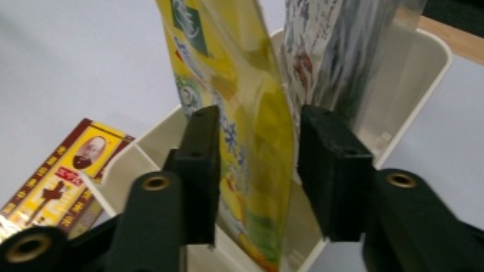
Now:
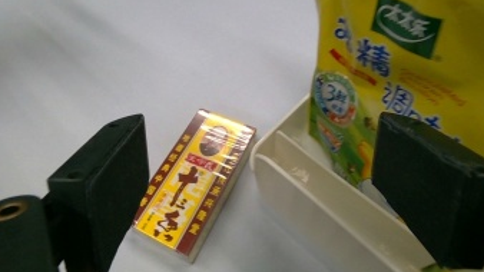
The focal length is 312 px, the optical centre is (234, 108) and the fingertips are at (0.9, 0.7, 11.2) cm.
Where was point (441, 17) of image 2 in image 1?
[197, 9]
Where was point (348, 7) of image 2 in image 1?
[159, 0]
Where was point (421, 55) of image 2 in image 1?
[201, 52]
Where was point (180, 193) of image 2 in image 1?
[39, 210]
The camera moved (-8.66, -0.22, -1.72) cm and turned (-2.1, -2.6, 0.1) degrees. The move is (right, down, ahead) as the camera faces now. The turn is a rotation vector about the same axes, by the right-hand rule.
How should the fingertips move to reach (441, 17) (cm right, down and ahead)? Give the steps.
Same point in image 1: (197, 9)
Lens distortion: small
Without the rotation = (197, 9) rotated by (2.1, 2.6, -0.1) degrees = (211, -3)
Shift in x = 211 − 441 = -230 px
Pixels from centre = 211 − 234 = -23 px
Depth = (focal length × move right − pixels from centre × move ahead) / shift = (312 × (-8.66) − (-23) × (-1.72)) / (-230) = (-2701.92 − 39.56) / (-230) = -2741.48 / (-230) = 11.9 cm
Right of the camera = (x − centre x) × depth / focal length = (441 − 234) × 11.9 / 312 = 7.9 cm
Down from the camera = (y − centre y) × depth / focal length = (17 − 108) × 11.9 / 312 = -3.5 cm
Offset = (right, down, depth) − fingertips = (7.9, -3.5, 11.9) − (0.9, 0.7, 11.2) = (7.0, -4.2, 0.7) cm
Would the fingertips close on that exact spot? no
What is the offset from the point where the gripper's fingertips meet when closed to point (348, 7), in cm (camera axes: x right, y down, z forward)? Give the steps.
Same point in image 1: (159, 0)
Lens distortion: small
Without the rotation = (159, 0) rotated by (2.1, 2.6, -0.1) degrees = (173, -12)
Shift in x = 173 − 348 = -175 px
Pixels from centre = 173 − 234 = -61 px
Depth = (focal length × move right − pixels from centre × move ahead) / shift = (312 × (-8.66) − (-61) × (-1.72)) / (-175) = (-2701.92 − 104.92) / (-175) = -2806.84 / (-175) = 16.0 cm
Right of the camera = (x − centre x) × depth / focal length = (348 − 234) × 16.0 / 312 = 5.8 cm
Down from the camera = (y − centre y) × depth / focal length = (7 − 108) × 16.0 / 312 = -5.2 cm
Offset = (right, down, depth) − fingertips = (5.8, -5.2, 16.0) − (0.9, 0.7, 11.2) = (4.9, -5.9, 4.8) cm
Would the fingertips close on that exact spot? no
